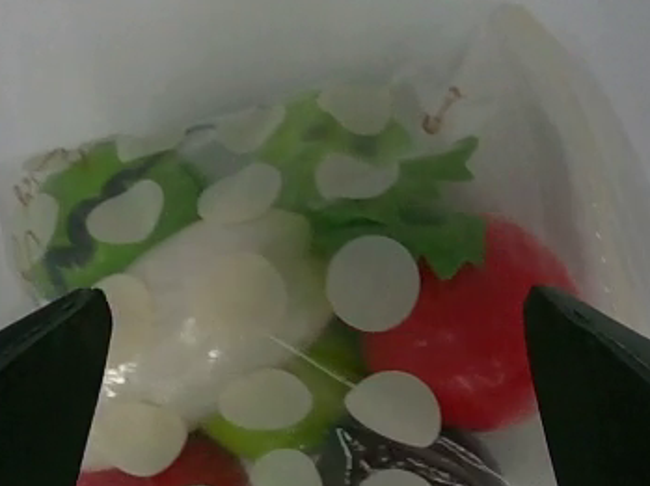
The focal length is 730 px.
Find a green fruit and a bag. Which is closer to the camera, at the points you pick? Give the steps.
Green fruit: pixel (79, 259), depth ≈ 24.8 cm
Bag: pixel (319, 259), depth ≈ 22.2 cm
Depths: 22.2 < 24.8
Closer to the camera: bag
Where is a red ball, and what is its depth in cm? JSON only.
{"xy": [459, 341], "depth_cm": 22.8}
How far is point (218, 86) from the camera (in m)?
0.348
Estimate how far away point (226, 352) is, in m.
0.218
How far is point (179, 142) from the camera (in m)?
0.272
